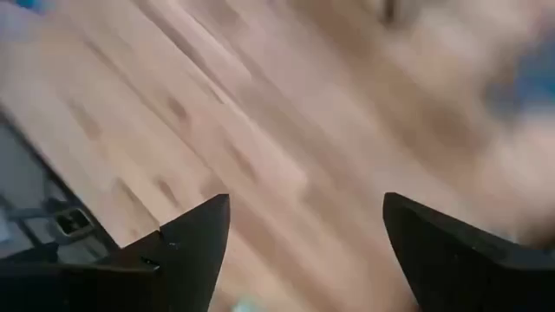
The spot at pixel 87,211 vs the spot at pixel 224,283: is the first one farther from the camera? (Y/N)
Y.

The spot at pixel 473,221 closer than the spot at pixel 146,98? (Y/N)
Y.

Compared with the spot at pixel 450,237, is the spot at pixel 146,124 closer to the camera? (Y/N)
N.

